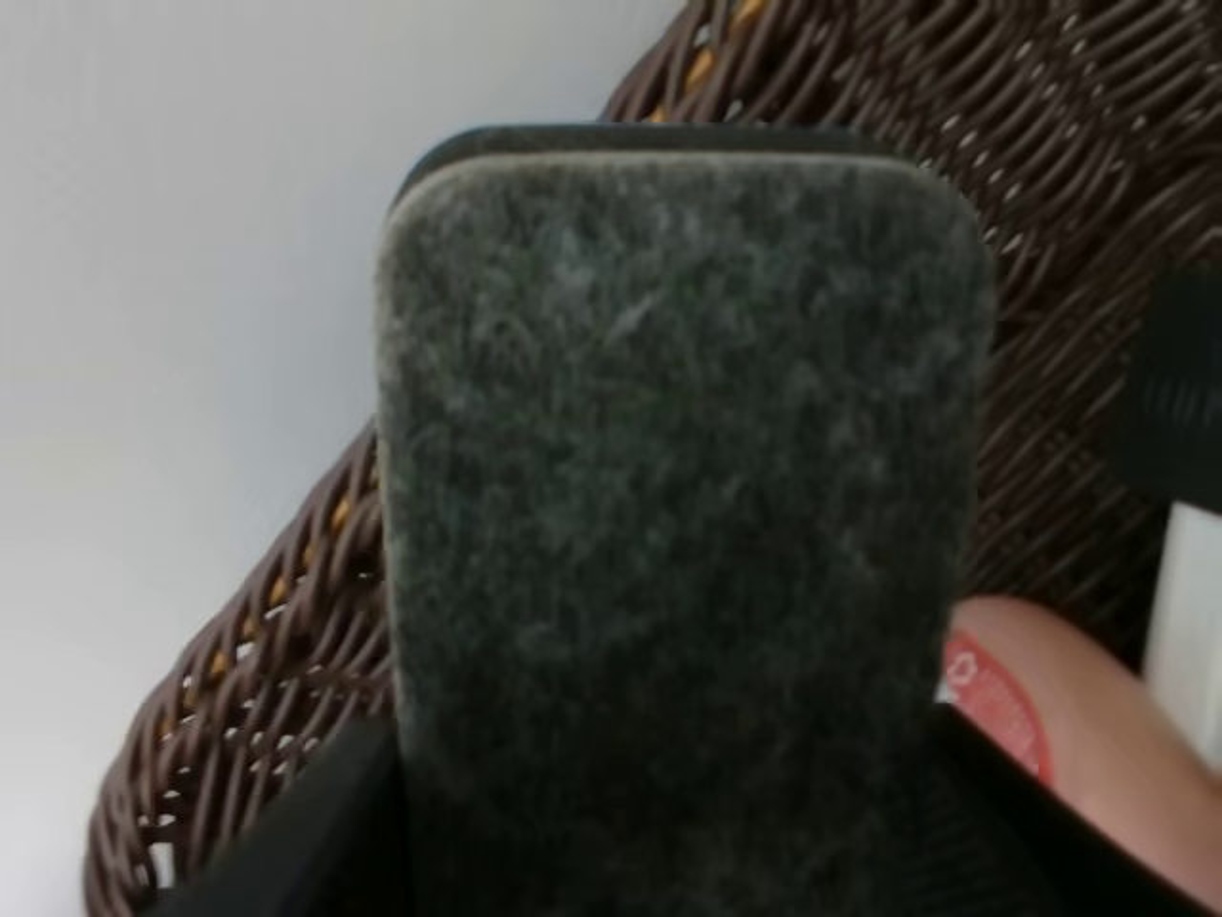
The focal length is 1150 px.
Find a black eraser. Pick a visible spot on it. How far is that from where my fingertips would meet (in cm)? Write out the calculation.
Where the fingertips would meet: at (653, 749), depth ≈ 12.4 cm
Black eraser: at (678, 516), depth ≈ 10.2 cm
Ahead = object depth - fingertip depth = 10.2 - 12.4 = -2.2 cm
Right of the fingertips ≈ 0.2 cm
Down from the fingertips ≈ -2.6 cm
Distance = √(ahead² + right² + down²) = √((-2.2)² + 0.2² + (-2.6)²) = 3.4 cm
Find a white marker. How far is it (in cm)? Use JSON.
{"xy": [1188, 619], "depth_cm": 19.1}
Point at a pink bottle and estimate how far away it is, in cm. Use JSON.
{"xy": [1068, 715], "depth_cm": 17.8}
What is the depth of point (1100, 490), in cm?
21.9
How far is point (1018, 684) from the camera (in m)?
0.186
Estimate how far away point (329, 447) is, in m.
0.256
